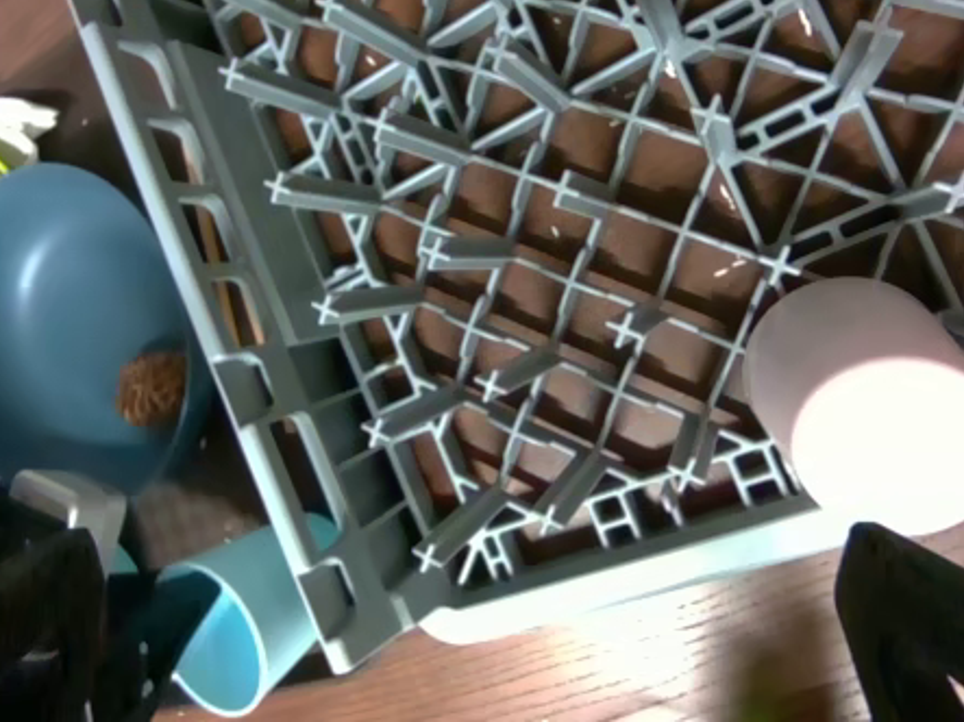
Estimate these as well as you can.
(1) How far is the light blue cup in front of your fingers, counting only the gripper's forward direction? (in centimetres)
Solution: Approx. 16.4 cm.
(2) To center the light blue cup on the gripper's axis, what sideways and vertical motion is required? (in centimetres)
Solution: The move is 12.5 cm left and 22.3 cm down.
